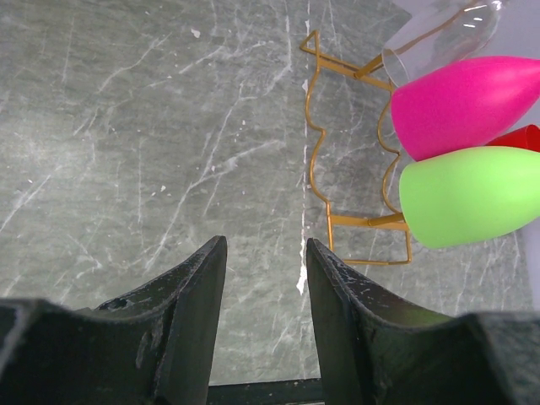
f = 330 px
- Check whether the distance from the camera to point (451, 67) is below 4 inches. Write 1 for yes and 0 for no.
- 0
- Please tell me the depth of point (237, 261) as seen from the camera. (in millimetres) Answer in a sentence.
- Along the camera's viewing axis, point (237, 261) is 399 millimetres out.
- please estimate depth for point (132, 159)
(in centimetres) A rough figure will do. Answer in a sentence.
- In camera coordinates, point (132, 159) has a depth of 37 centimetres.
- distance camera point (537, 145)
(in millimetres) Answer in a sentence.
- From where the picture was taken, point (537, 145) is about 514 millimetres away.
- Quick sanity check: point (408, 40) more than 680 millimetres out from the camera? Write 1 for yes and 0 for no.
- 0
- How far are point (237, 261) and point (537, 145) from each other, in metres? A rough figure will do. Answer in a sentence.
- The distance from point (237, 261) to point (537, 145) is 0.50 metres.
